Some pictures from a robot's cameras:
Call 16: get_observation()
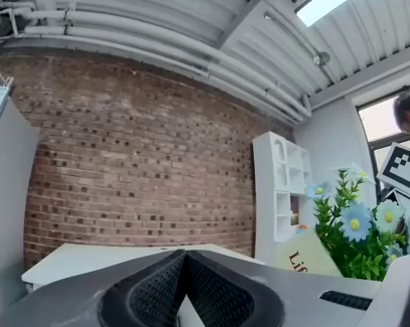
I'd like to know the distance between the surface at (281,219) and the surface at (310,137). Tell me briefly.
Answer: About 5.2ft, straight-line.
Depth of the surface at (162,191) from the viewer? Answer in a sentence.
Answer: The surface at (162,191) sits about 4.0ft away.
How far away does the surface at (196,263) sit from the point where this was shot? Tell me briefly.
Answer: Roughly 0.3ft from the viewpoint.
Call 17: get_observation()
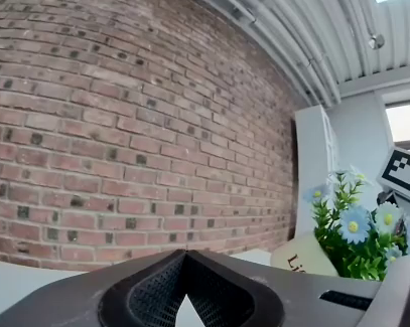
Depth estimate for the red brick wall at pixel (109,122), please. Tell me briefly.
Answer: 1.5ft.
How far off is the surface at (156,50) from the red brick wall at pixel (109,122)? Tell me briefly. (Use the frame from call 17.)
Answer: Around 1.4ft, point to point.
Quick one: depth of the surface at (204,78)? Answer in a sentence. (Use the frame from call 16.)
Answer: I'd say 5.7ft.
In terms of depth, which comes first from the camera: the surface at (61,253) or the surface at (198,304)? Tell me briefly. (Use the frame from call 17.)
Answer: Should be the surface at (198,304).
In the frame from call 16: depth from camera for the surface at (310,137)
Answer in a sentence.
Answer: The depth is 7.7ft.
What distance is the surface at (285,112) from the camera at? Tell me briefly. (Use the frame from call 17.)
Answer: Somewhere near 4.6ft.
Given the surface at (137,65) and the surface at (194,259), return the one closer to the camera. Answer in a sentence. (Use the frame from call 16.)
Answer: That would be the surface at (194,259).
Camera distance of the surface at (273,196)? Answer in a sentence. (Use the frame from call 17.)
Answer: It's roughly 3.5ft from the lens.
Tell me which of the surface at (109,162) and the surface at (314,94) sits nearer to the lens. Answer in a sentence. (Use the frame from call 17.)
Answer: That would be the surface at (109,162).
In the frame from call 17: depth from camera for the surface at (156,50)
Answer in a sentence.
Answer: The surface at (156,50) sits about 2.0ft away.
